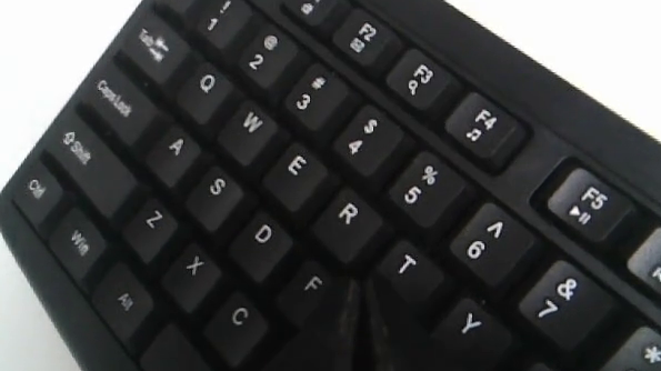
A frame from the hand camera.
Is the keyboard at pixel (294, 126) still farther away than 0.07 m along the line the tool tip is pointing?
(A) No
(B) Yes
A
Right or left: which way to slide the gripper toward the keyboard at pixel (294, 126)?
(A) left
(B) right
A
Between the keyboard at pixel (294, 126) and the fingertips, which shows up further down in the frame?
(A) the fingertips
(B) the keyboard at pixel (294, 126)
A
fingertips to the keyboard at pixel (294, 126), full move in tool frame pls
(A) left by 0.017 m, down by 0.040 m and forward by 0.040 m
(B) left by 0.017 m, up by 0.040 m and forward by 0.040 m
B
